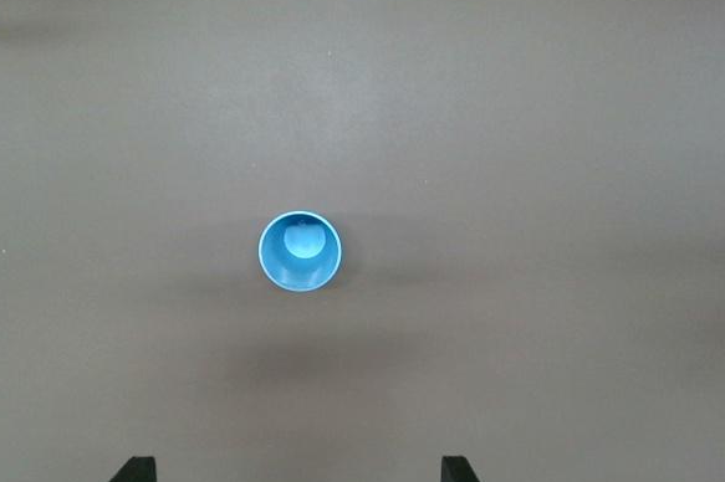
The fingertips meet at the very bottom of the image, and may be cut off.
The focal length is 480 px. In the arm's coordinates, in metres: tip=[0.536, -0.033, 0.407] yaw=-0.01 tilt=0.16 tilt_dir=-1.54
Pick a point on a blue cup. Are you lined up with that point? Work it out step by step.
Blue cup: pixel (300, 242)
Spot straight below the gripper: (319, 251)
Gap right in the picture ≈ -0.022 m
Gap up in the picture ≈ 0.010 m
Picture right, in the arm's axes = (cos(yaw), sin(yaw)) = (cos(-0.01), sin(-0.01)) = (1.000, -0.010)
Picture up, in the arm's axes = (-sin(yaw), cos(yaw)) = (0.010, 1.000)
Move = gap right × picture right + gap up × picture up = -0.022 × (1.000, -0.010) + 0.010 × (0.010, 1.000) = (-0.022, 0.010) m
New position = tip + move = (0.536, -0.033) + (-0.022, 0.010) = (0.514, -0.023) m
Distance to move = √((-0.022)² + 0.010²) = 0.024 m
Lined up (within 0.02 m)? 0.024 ≥ 0.02, so no
